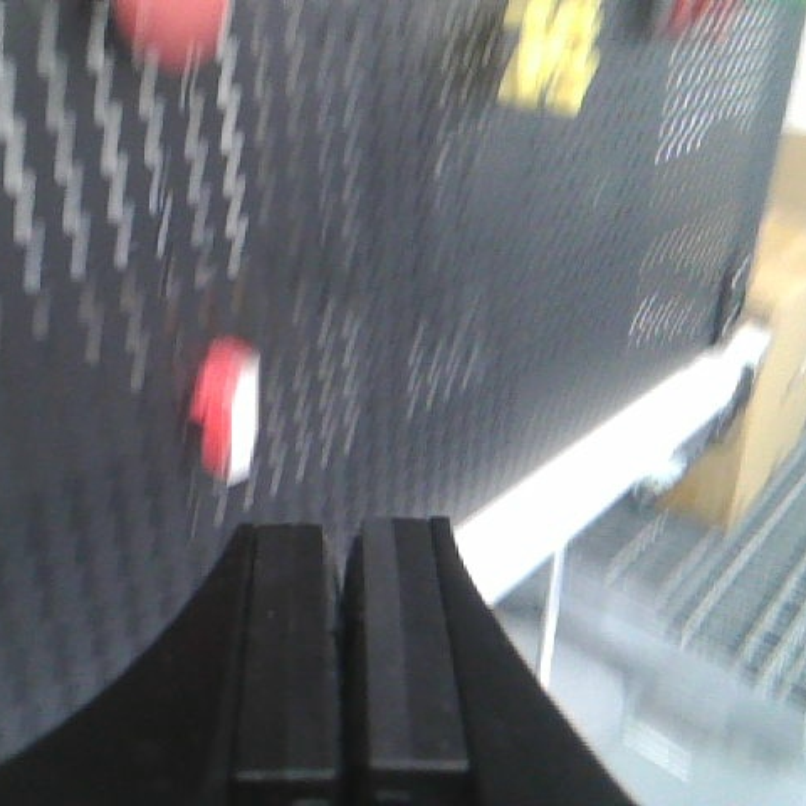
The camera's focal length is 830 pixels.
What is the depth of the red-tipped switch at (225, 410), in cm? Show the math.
Actual size ≈ 2.7 cm
Edges: (190, 409), (257, 411)
Apparent size = √((257 - 190)² + (411 - 409)²) = 67 px
Distance = focal length · actual size / apparent size = 830 · 2.7 / 67 = 33.4 cm
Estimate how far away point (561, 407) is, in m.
0.567
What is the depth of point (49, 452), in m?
0.285
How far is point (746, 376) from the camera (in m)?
0.771
